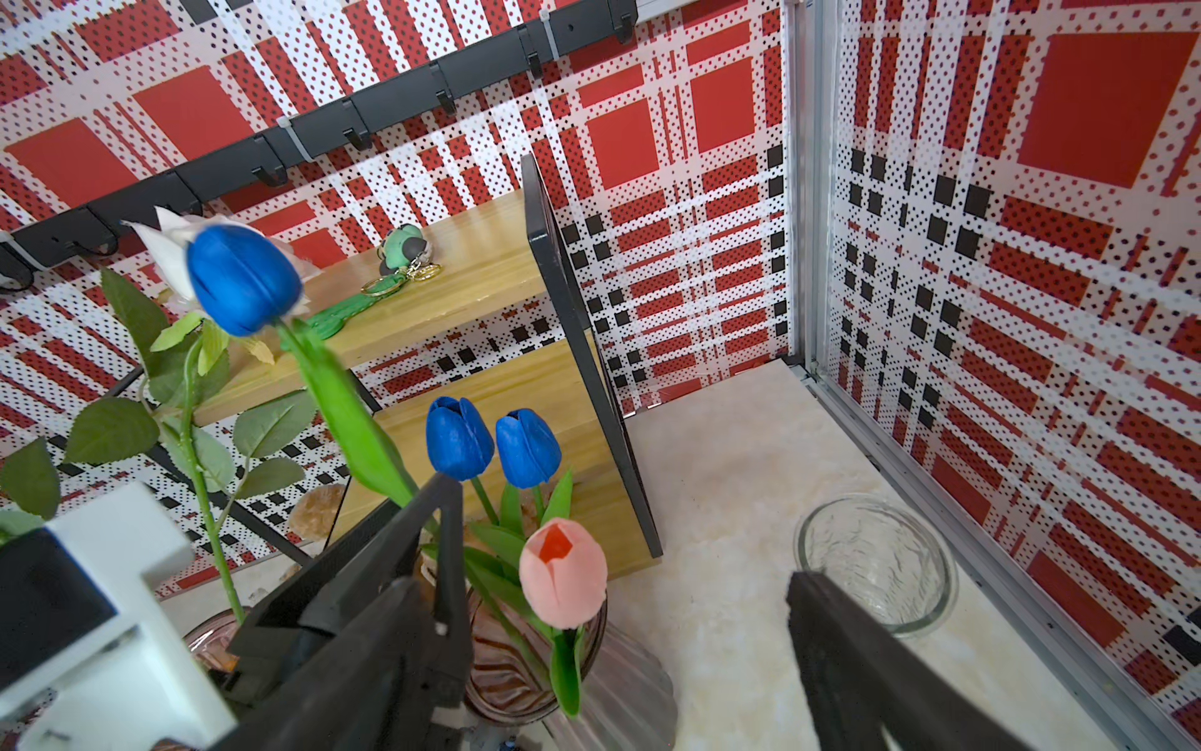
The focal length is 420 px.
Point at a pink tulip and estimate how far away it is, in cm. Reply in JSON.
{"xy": [565, 569], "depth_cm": 15.1}
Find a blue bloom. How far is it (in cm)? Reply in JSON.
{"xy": [532, 455], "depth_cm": 23.4}
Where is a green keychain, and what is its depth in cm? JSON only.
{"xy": [406, 251], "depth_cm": 32.2}
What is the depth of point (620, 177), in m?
0.485
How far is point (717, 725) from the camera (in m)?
0.357
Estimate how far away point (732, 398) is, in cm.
61.3
